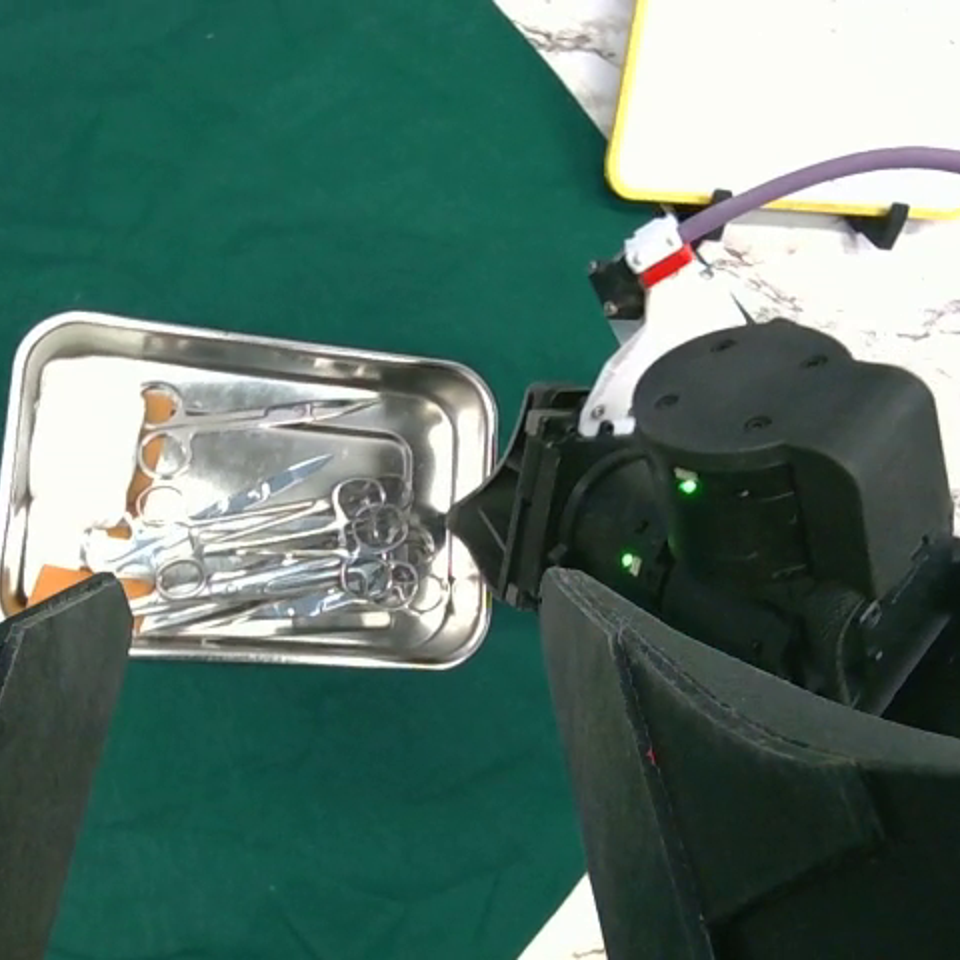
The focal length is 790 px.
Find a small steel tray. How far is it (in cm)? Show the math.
Location: (247, 347)
Endpoints: (0, 469), (437, 528)
Span in pixels = √((437 - 0)² + (528 - 469)²) = 441 px
Physical span ≈ 22.9 cm
Depth = focal length × physical span / span in pixels = 790 × 22.9 / 441 = 41.0 cm
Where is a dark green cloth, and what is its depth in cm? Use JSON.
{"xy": [127, 163], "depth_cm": 42.7}
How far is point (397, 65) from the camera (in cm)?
47.7
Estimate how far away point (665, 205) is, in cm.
51.0
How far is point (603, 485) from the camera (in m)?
0.316
